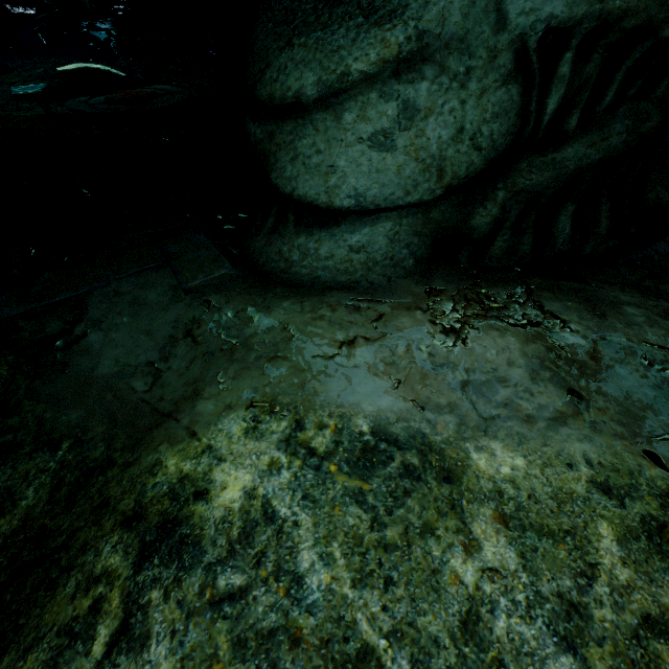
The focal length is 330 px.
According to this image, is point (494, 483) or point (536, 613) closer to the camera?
point (536, 613)

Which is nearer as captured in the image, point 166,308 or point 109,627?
point 109,627

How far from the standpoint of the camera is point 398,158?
9.51 ft

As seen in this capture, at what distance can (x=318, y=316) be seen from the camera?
3.11 meters

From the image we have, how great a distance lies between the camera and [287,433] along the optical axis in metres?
2.33

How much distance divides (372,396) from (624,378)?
6.55ft

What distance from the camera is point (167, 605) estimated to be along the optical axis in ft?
5.62

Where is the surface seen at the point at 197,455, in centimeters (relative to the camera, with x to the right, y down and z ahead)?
(-95, 83, 230)

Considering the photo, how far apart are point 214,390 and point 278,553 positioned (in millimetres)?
1307

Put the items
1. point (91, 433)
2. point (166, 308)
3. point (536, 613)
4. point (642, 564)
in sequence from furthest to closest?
point (166, 308) > point (91, 433) > point (642, 564) > point (536, 613)

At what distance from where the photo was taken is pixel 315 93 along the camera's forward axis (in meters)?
2.75

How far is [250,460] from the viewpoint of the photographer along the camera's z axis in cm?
220

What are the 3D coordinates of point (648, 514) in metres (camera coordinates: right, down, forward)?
(1.86, 1.07, 1.98)

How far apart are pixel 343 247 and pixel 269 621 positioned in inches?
110

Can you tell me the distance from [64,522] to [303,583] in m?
1.73

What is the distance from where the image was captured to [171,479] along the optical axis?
7.25ft

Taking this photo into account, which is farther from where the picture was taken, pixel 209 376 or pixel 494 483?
pixel 209 376

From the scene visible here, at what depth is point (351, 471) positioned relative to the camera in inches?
84.0

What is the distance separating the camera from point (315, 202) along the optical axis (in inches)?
122

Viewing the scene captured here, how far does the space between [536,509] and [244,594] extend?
1.72 m

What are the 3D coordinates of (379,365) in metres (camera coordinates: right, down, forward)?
(0.37, 0.25, 2.70)

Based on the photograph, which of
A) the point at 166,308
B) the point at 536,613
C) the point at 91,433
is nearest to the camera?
the point at 536,613

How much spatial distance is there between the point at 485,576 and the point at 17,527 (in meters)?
3.02
